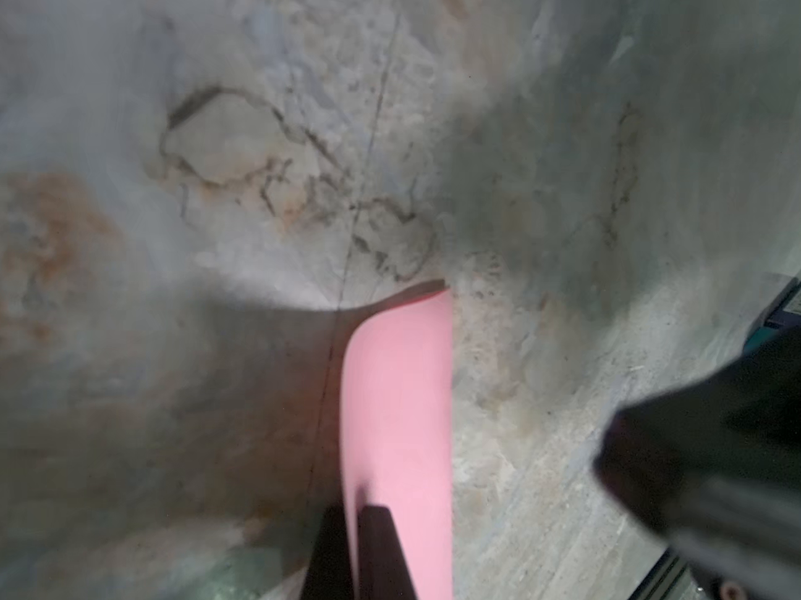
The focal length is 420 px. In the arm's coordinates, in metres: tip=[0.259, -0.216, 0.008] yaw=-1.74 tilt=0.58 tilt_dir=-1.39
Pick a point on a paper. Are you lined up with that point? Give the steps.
Paper: at (402, 403)
Spot straight below the gripper: (346, 513)
Error right in the image ≈ 0.014 m
Error up in the image ≈ 0.024 m
Image right, in the arm's axes = (cos(yaw), sin(yaw)) = (cos(-1.74), sin(-1.74)) = (-0.168, -0.986)
Image up, in the arm's axes = (-sin(yaw), cos(yaw)) = (0.986, -0.168)
Move = error right · image right + error up · image up = 0.014 · (-0.168, -0.986) + 0.024 · (0.986, -0.168) = (0.021, -0.018) m
Goal = tip + move = (0.259, -0.216) + (0.021, -0.018) = (0.280, -0.234) m
Length of the move = √(0.021² + (-0.018)²) = 0.028 m
Lined up (within 0.02 m)? 0.028 ≥ 0.02, so no
